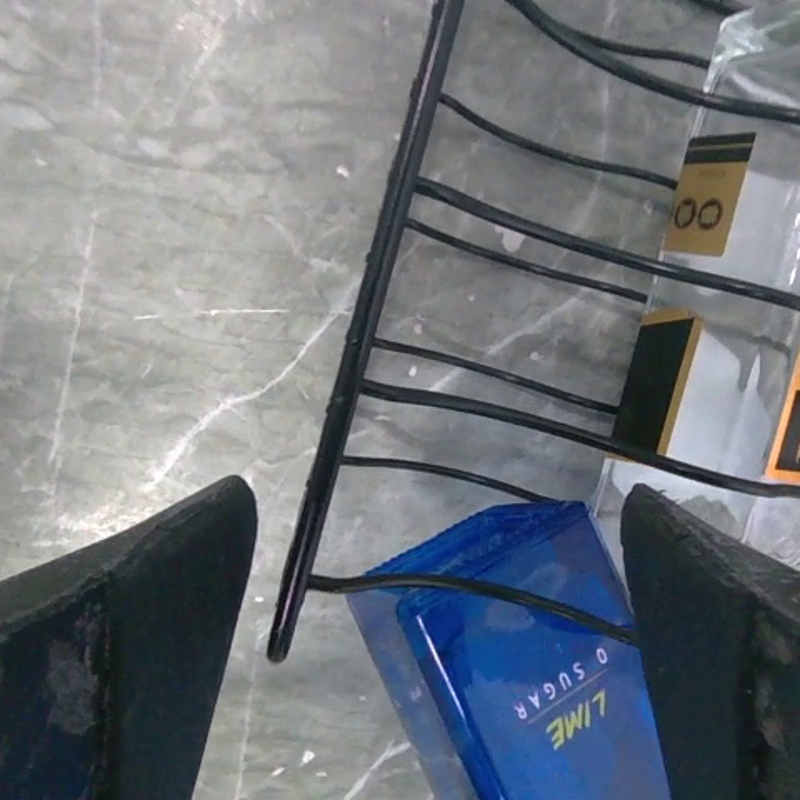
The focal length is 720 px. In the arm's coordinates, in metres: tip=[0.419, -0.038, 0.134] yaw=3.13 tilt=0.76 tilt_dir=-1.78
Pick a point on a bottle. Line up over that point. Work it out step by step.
Bottle: at (794, 217)
Going straight down, the gripper lands at: (389, 405)
Error right in the image ≈ 0.106 m
Error up in the image ≈ 0.063 m
Image right, in the arm's axes = (cos(yaw), sin(yaw)) = (cos(3.13), sin(3.13)) = (-1.000, 0.012)
Image up, in the arm's axes = (-sin(yaw), cos(yaw)) = (-0.012, -1.000)
Move = error right × image right + error up × image up = 0.106 × (-1.000, 0.012) + 0.063 × (-0.012, -1.000) = (-0.107, -0.062) m
New position = tip + move = (0.419, -0.038) + (-0.107, -0.062) = (0.312, -0.100) m
Length of the move = √((-0.107)² + (-0.062)²) = 0.124 m
Lined up before moving (within 0.02 m)? 0.124 ≥ 0.02, so no
